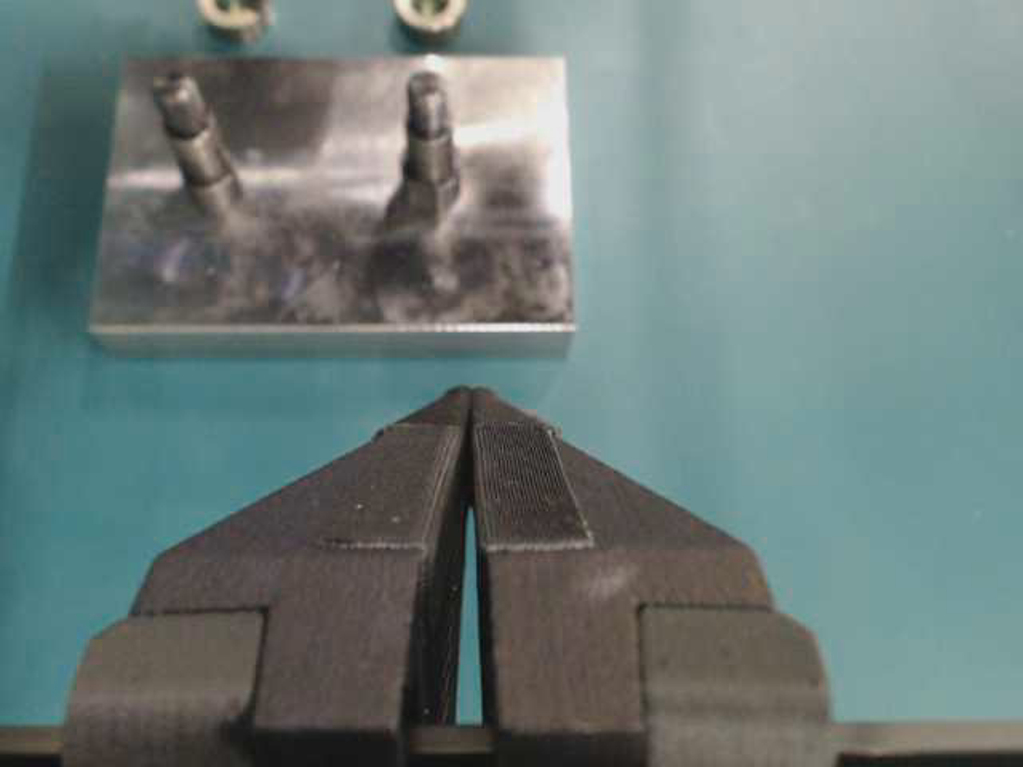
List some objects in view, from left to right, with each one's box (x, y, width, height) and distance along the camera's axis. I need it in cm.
metal block: [90, 56, 484, 299]; 31.8 cm
metal nut: [401, 176, 59, 46]; 31.4 cm

